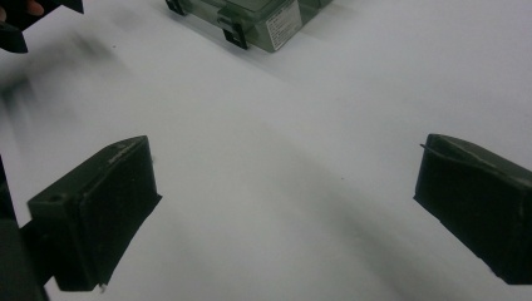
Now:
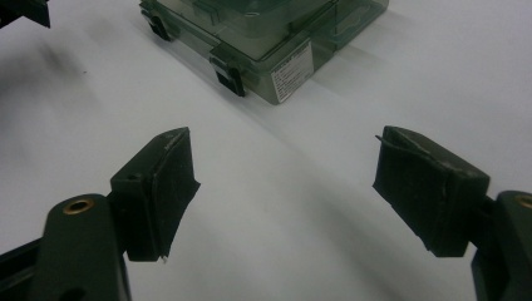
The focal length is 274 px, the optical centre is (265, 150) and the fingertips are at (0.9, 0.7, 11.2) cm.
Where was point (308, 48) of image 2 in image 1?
[295, 3]
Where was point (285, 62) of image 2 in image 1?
[277, 13]
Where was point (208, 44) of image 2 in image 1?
[216, 7]
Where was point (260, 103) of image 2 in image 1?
[260, 53]
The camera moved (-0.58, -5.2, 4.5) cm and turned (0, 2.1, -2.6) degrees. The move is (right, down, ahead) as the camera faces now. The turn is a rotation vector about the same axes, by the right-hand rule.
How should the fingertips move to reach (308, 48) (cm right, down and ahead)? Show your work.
Match in image 1: (295, 3)
Lens distortion: small
Corrected for the turn = (295, 3) rotated by (0, -2.1, 2.6) degrees = (291, 5)
Shift in y = 5 − 48 = -43 px
Pixels from centre = 5 − 150 = -145 px
Depth = (focal length × move down − pixels from centre × move ahead) / shift = (274 × (-5.2) − (-145) × 4.5) / (-43) = (-1424.8 − (-652.5)) / (-43) = -772.3 / (-43) = 18.0 cm
Right of the camera = (x − centre x) × depth / focal length = (308 − 265) × 18.0 / 274 = 2.8 cm
Down from the camera = (y − centre y) × depth / focal length = (48 − 150) × 18.0 / 274 = -6.7 cm
Offset = (right, down, depth) − fingertips = (2.8, -6.7, 18.0) − (0.9, 0.7, 11.2) = (1.9, -7.4, 6.8) cm
Between the fingers? no
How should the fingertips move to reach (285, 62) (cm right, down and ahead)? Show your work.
Match in image 1: (277, 13)
Lens distortion: small
Corrected for the turn = (277, 13) rotated by (0, -2.1, 2.6) degrees = (273, 14)
Shift in y = 14 − 62 = -48 px
Pixels from centre = 14 − 150 = -136 px
Depth = (focal length × move down − pixels from centre × move ahead) / shift = (274 × (-5.2) − (-136) × 4.5) / (-48) = (-1424.8 − (-612)) / (-48) = -812.8 / (-48) = 16.9 cm
Right of the camera = (x − centre x) × depth / focal length = (285 − 265) × 16.9 / 274 = 1.2 cm
Down from the camera = (y − centre y) × depth / focal length = (62 − 150) × 16.9 / 274 = -5.4 cm
Offset = (right, down, depth) − fingertips = (1.2, -5.4, 16.9) − (0.9, 0.7, 11.2) = (0.3, -6.1, 5.7) cm
Between the fingers? no
